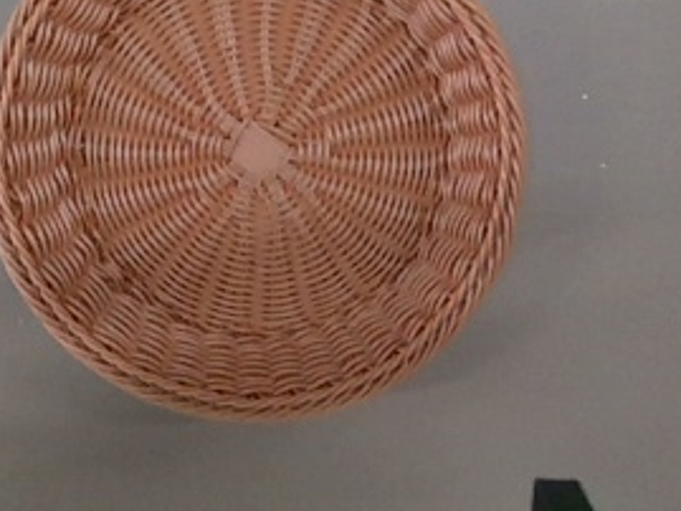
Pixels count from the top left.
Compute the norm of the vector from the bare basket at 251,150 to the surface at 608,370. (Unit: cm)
roughly 26.0 cm

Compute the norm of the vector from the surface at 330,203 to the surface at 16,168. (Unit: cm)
roughly 17.6 cm

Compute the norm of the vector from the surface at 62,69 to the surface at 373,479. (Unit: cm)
roughly 31.2 cm

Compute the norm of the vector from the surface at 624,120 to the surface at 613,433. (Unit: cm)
roughly 19.7 cm

